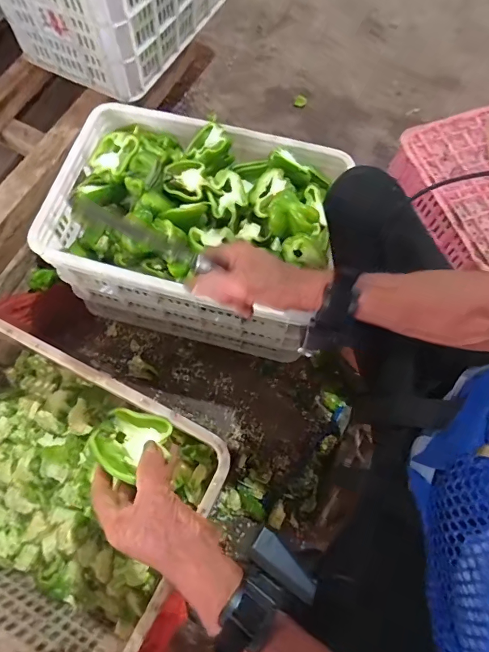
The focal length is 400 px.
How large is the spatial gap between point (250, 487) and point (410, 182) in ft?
2.187

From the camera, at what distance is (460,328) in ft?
1.341

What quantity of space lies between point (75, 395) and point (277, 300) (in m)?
0.455

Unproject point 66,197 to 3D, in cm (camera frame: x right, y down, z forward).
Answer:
(-32.5, -23.5, 73.6)

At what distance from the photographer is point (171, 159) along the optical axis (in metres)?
0.747

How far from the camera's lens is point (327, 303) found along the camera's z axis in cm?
43.5

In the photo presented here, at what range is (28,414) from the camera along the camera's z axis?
2.321 ft

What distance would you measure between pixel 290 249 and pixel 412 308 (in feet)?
0.976

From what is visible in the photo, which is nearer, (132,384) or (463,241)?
(463,241)

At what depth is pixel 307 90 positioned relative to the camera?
1148 mm

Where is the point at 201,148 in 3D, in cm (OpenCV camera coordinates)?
(-8.0, -32.9, 74.9)

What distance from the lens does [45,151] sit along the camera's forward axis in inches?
35.40

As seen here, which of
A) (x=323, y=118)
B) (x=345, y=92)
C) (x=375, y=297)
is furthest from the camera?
(x=345, y=92)

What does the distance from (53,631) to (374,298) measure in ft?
2.052

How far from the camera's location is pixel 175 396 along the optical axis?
0.862 meters

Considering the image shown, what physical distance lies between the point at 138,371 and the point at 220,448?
14.65 inches

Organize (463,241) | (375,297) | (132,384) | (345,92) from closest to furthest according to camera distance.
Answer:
(375,297) < (463,241) < (132,384) < (345,92)

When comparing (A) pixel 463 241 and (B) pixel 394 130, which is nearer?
(A) pixel 463 241

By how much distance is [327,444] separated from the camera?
811 mm

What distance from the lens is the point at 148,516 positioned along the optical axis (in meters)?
0.357

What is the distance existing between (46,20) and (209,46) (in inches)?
21.49

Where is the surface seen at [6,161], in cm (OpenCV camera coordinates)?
(-59.0, -40.8, 100.1)
